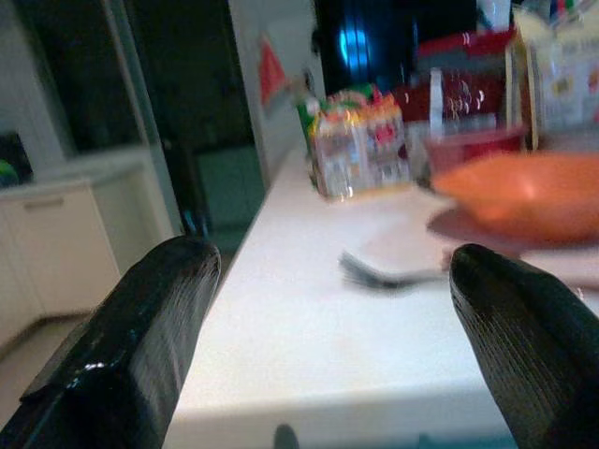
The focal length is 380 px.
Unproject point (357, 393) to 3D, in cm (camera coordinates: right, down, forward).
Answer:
(2.9, 8.9, 19.8)

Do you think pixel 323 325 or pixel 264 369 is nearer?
pixel 264 369

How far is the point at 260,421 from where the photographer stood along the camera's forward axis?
0.20 meters

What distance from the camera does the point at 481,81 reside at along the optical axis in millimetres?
561

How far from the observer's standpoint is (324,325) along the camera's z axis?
0.863ft

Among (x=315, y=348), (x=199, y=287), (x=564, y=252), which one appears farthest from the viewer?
(x=564, y=252)

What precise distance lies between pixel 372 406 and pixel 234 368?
0.08 m

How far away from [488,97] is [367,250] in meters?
0.34

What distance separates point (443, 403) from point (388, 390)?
0.03m

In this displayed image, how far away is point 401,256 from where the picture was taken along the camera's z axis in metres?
0.36

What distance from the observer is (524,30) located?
0.48 metres

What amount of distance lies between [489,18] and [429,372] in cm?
71.4

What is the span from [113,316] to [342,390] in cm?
16.5

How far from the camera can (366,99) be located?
0.64 metres

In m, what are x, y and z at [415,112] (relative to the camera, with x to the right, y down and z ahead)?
(0.175, -0.173, 0.585)

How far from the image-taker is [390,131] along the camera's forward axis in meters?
0.58

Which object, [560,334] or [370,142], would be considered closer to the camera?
[560,334]

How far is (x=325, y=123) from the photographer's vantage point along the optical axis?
1.934ft

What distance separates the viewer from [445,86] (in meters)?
0.56

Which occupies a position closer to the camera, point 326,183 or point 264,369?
point 264,369

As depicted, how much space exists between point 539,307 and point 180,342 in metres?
0.07

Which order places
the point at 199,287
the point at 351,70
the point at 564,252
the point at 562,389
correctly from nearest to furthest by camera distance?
the point at 562,389 < the point at 199,287 < the point at 564,252 < the point at 351,70

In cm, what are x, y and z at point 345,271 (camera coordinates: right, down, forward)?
(3.9, 4.3, 33.9)
